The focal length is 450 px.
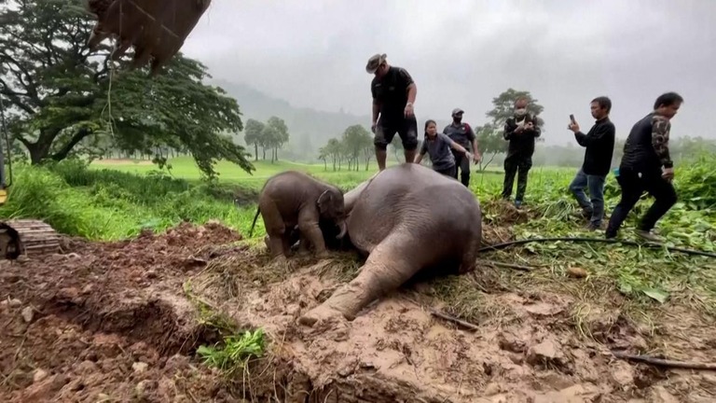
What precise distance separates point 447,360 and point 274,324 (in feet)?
3.84

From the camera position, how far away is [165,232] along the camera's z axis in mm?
7277

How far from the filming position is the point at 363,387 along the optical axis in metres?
2.50

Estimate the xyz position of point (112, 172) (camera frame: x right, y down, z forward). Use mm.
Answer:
(-9423, -1126, 17172)

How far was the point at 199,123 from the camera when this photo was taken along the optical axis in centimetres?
1633

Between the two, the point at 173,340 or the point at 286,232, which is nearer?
the point at 173,340

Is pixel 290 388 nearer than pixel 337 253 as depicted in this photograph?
Yes

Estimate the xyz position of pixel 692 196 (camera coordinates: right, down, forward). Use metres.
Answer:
(4.52, -0.07, 6.05)

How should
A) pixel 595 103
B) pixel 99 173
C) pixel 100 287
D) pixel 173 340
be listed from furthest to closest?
1. pixel 99 173
2. pixel 595 103
3. pixel 100 287
4. pixel 173 340

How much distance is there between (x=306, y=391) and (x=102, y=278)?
9.26 feet

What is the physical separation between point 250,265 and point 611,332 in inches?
117

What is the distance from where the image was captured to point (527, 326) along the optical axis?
2965 millimetres

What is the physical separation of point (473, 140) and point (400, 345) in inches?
185

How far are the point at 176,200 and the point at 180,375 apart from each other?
471 inches

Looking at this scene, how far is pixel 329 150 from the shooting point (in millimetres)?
26609

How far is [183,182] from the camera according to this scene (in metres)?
17.7

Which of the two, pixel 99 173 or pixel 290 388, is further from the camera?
pixel 99 173

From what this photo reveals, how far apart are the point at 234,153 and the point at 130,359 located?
1493 centimetres

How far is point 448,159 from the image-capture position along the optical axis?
19.7 ft

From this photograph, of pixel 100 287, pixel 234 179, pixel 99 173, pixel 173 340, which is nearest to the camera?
pixel 173 340

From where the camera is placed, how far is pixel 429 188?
3842 mm

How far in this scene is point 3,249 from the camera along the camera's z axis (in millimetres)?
5309

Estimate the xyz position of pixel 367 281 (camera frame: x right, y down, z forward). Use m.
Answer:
(0.07, 0.58, 3.27)
